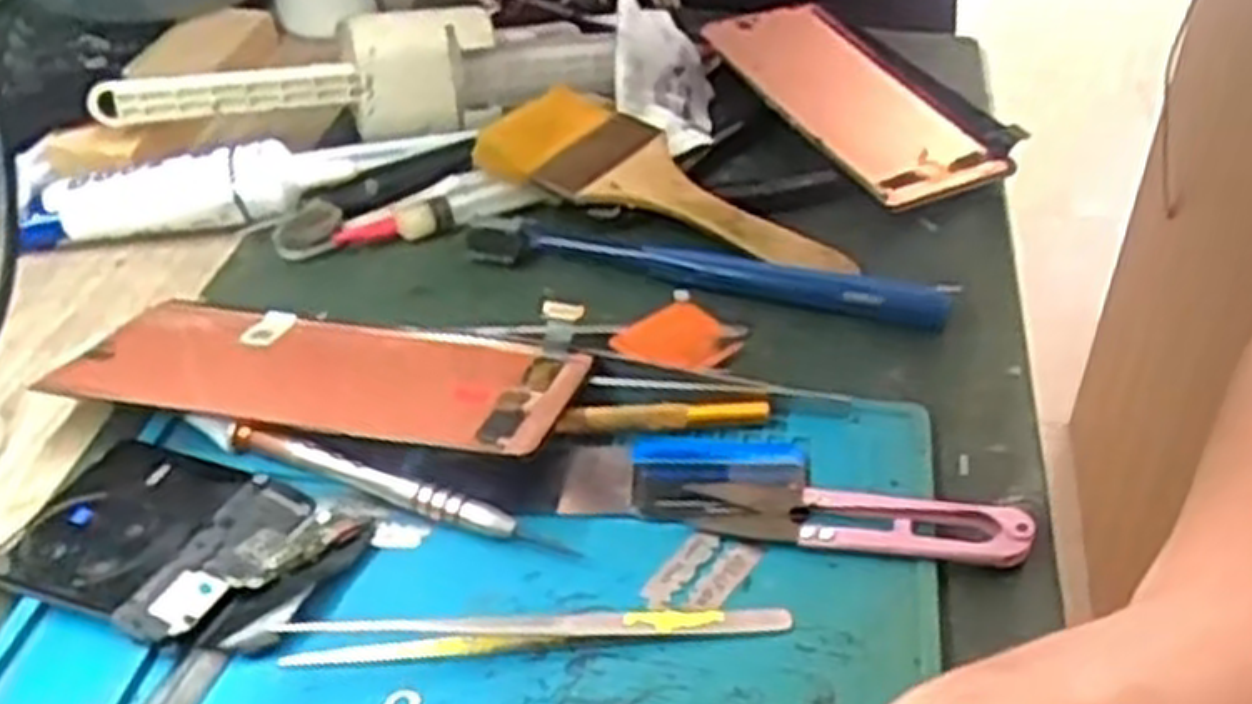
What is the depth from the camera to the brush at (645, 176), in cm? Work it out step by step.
Opposite edges: (472, 151), (858, 266)
Real span across the line of sight: about 16.2 cm
Apparent span = sqrt((858 - 472)^2 + (266 - 151)^2) = 403 px
Focal length: about 1250 px
Depth = focal length * real span / apparent span = 1250 * 16.2 / 403 = 50.2 cm
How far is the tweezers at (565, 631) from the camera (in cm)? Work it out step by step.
Opposite edges: (281, 634), (792, 618)
Real span across the line of sight: about 13.8 cm
Apparent span = sqrt((792 - 281)^2 + (634 - 618)^2) = 511 px
Depth = focal length * real span / apparent span = 1250 * 13.8 / 511 = 33.8 cm
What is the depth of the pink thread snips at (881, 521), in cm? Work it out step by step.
Opposite edges: (693, 503), (1035, 535)
Real span across the line of sight: about 10.3 cm
Apparent span = sqrt((1035 - 693)^2 + (535 - 503)^2) = 343 px
Depth = focal length * real span / apparent span = 1250 * 10.3 / 343 = 37.5 cm
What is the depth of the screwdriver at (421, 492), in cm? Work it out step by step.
Opposite edges: (229, 431), (572, 552)
Real span across the line of sight: about 10.8 cm
Apparent span = sqrt((572 - 229)^2 + (552 - 431)^2) = 364 px
Depth = focal length * real span / apparent span = 1250 * 10.8 / 364 = 37.1 cm
